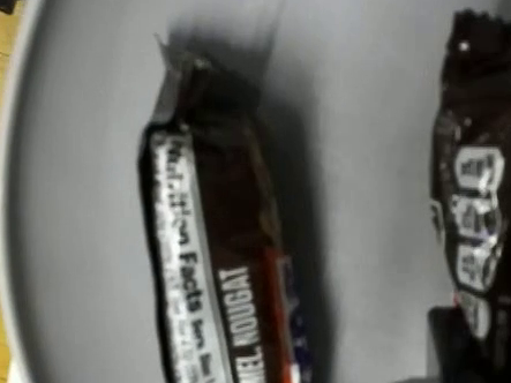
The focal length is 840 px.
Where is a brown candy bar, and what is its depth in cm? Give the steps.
Pixel: (235, 361)
Edges: (154, 269), (281, 247)
Size in pixels = sqrt((281 - 154)**2 + (269 - 247)**2) = 129 px
Real size ~ 2.4 cm
Depth = focal length * real size / size in pixels = 840 * 2.4 / 129 = 15.6 cm
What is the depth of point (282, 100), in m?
0.171
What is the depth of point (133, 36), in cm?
16.4
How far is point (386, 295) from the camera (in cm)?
18.6
